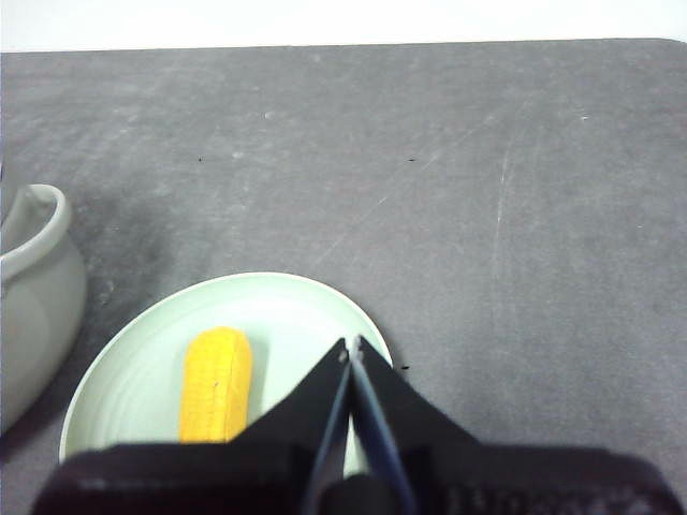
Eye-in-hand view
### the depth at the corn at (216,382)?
289 millimeters

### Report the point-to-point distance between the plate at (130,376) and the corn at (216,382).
82 millimeters

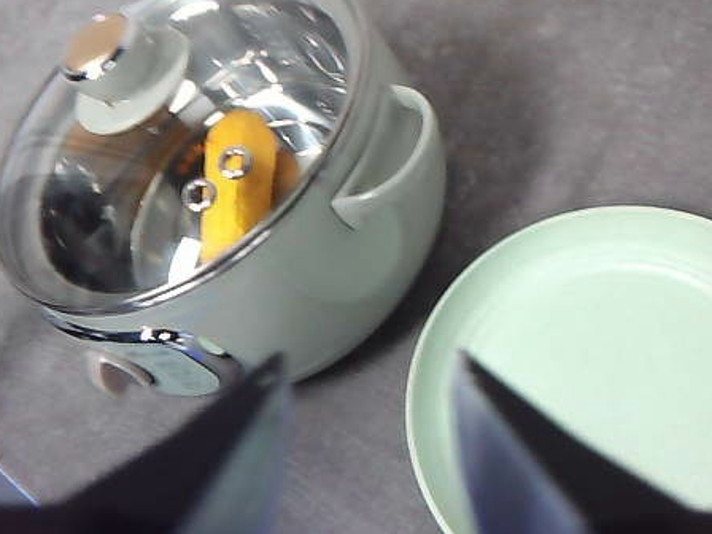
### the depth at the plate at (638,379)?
358 millimeters

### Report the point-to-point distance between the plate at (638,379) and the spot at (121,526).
337 millimeters

